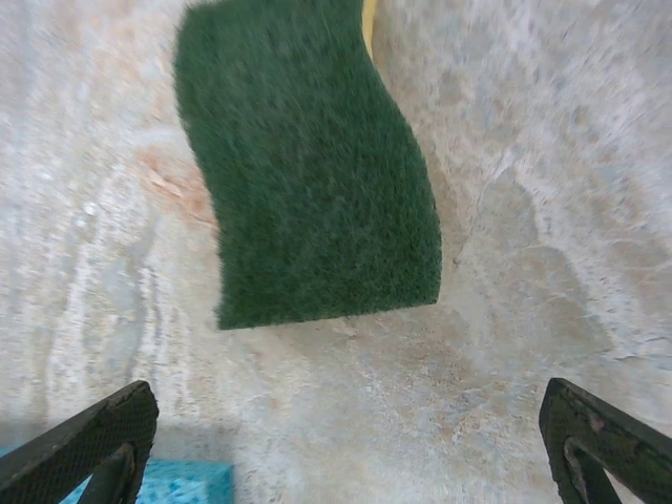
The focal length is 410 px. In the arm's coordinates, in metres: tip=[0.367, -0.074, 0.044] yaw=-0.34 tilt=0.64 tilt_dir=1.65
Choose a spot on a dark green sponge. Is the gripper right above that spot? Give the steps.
Dark green sponge: at (309, 156)
Spot straight below the gripper: (381, 376)
Error right in the image: about -0.014 m
Error up in the image: about 0.065 m
Image right, in the arm's axes = (cos(yaw), sin(yaw)) = (cos(-0.34), sin(-0.34)) = (0.943, -0.333)
Image up, in the arm's axes = (-sin(yaw), cos(yaw)) = (0.333, 0.943)
Move = error right * image right + error up * image up = -0.014 * (0.943, -0.333) + 0.065 * (0.333, 0.943) = (0.008, 0.066) m
Goal = tip + move = (0.367, -0.074) + (0.008, 0.066) = (0.375, -0.008) m
Distance to move = sqrt(0.008^2 + 0.066^2) = 0.066 m
Lined up (within 0.02 m)? 0.066 >= 0.02, so no
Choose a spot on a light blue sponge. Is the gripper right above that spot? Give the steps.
Light blue sponge: at (171, 482)
Spot straight below the gripper: (381, 376)
Error right in the image: about -0.065 m
Error up in the image: about -0.033 m
Image right, in the arm's axes = (cos(yaw), sin(yaw)) = (cos(-0.34), sin(-0.34)) = (0.943, -0.333)
Image up, in the arm's axes = (-sin(yaw), cos(yaw)) = (0.333, 0.943)
Move = error right * image right + error up * image up = -0.065 * (0.943, -0.333) + (-0.033) * (0.333, 0.943) = (-0.072, -0.009) m
Goal = tip + move = (0.367, -0.074) + (-0.072, -0.009) = (0.295, -0.083) m
Distance to move = sqrt((-0.072)^2 + (-0.009)^2) = 0.073 m
Lined up (within 0.02 m)? 0.073 >= 0.02, so no
